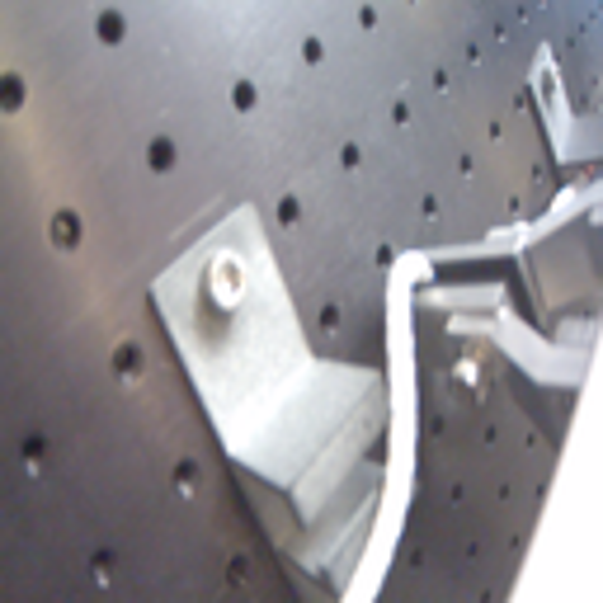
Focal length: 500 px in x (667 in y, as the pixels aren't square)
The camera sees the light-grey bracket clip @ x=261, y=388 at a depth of 5 in.
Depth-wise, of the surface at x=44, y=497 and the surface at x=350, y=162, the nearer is the surface at x=44, y=497.
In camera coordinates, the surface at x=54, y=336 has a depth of 4 in.
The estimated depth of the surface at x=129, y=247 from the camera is 4 in.
